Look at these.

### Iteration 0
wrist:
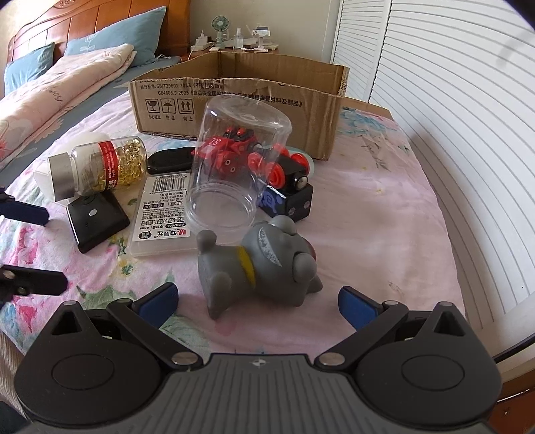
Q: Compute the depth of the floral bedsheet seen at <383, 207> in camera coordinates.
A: 21.0 cm.

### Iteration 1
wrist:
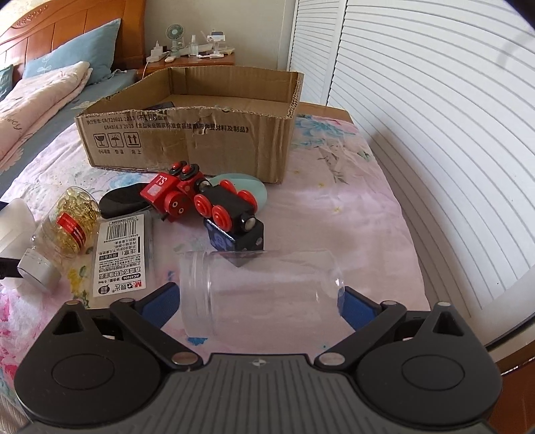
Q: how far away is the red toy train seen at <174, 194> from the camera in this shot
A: 18.6 cm or so.

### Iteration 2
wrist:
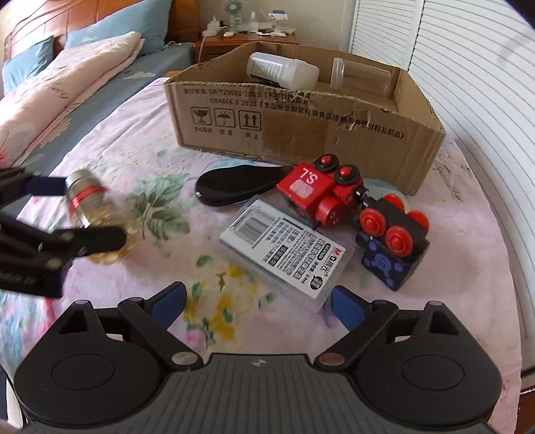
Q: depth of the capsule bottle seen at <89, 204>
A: The capsule bottle seen at <89, 204> sits about 14.4 cm away.

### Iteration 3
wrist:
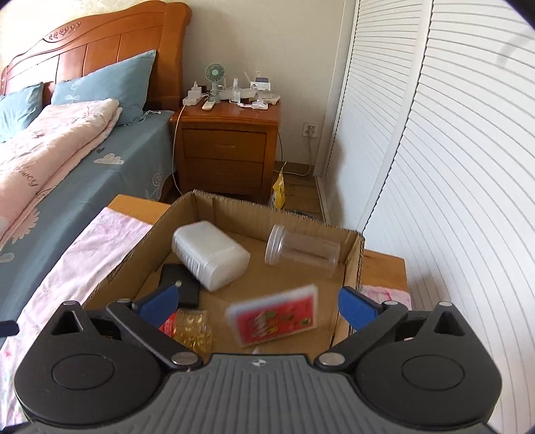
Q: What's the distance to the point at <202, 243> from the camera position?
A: Approximately 28.9 cm.
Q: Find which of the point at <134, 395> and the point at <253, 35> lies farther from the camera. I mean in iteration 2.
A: The point at <253, 35>, it's more distant.
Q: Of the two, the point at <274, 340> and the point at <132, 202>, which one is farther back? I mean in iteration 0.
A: The point at <132, 202> is the more distant one.
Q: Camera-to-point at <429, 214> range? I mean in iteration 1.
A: Its depth is about 34.7 cm.
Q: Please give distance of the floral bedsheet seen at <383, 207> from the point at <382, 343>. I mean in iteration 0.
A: It's about 17.5 cm.
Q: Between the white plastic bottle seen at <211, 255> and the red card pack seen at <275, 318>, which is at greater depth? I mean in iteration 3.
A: The white plastic bottle, by depth.
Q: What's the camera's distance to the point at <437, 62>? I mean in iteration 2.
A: About 39.5 cm from the camera.
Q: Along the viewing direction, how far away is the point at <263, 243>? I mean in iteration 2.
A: It's roughly 16.7 cm from the lens.
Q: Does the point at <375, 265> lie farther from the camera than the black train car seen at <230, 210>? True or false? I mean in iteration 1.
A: true
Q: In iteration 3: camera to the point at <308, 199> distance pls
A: Roughly 140.5 cm.
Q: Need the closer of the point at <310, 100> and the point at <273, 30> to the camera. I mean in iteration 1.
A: The point at <310, 100> is closer to the camera.
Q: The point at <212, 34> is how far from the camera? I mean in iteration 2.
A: Looks like 93.7 cm.
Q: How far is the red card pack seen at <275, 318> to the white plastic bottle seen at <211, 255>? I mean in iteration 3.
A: Around 10.2 cm, point to point.
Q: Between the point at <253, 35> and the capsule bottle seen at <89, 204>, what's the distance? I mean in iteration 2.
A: That's roughly 120.0 cm.
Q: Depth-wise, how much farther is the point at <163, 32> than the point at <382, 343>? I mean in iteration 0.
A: I'd say 89.8 cm.
